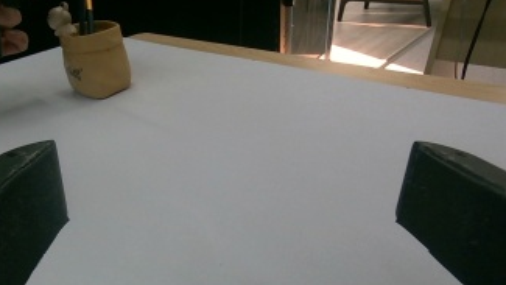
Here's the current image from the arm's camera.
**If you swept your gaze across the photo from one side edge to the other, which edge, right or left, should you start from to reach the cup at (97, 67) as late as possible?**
Right.

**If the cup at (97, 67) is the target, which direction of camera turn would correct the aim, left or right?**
Left.

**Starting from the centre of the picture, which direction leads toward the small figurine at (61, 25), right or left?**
Left.

